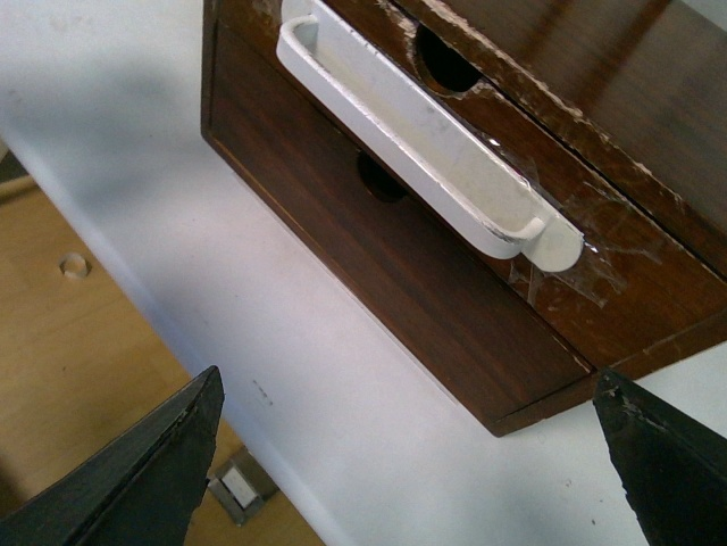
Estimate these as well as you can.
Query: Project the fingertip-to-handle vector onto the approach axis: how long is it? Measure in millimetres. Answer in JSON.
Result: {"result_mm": 162}
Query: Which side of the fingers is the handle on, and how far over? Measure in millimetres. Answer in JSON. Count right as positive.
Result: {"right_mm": 21}
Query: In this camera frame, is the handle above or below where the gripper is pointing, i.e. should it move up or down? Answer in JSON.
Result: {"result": "up"}
